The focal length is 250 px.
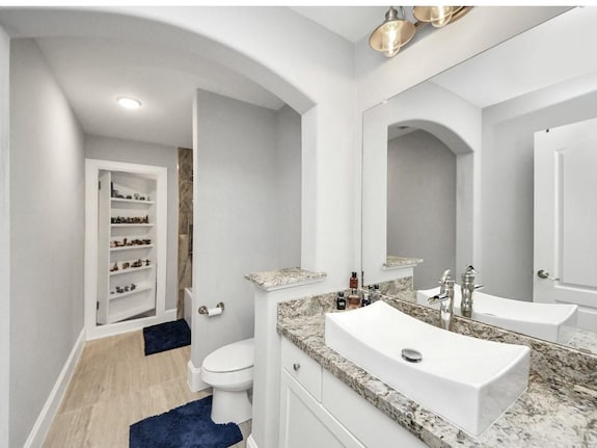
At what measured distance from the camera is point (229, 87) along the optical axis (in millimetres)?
1931

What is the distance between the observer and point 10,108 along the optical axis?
115 centimetres

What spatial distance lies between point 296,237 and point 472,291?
1.30m

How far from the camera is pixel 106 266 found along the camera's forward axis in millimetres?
3058

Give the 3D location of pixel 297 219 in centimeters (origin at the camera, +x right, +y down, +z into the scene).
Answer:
(-2, -4, 211)

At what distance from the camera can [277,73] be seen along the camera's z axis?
1.25 metres

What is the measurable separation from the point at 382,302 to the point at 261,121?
1.87 meters

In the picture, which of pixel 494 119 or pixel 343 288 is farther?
pixel 343 288

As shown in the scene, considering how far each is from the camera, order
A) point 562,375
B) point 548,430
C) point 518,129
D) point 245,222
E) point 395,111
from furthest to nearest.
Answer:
point 245,222 → point 395,111 → point 518,129 → point 562,375 → point 548,430

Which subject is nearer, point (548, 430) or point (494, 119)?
point (548, 430)

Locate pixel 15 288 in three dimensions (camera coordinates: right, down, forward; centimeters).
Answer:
(-142, 32, 118)

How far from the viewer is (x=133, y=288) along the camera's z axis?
344 centimetres

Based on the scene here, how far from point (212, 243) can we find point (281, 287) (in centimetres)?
98

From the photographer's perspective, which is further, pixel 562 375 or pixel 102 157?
pixel 102 157

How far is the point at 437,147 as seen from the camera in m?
1.26

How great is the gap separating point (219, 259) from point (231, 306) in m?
0.43

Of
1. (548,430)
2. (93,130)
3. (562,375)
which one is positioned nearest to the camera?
(548,430)

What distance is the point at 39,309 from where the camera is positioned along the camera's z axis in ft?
4.87

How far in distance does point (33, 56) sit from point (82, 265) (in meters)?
2.16

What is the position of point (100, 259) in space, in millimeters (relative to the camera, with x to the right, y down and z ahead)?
(-2518, 445, 3031)

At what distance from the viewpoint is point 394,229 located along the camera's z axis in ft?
4.64

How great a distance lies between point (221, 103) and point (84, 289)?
2656 mm

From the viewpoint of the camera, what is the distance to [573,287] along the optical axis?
0.88 metres
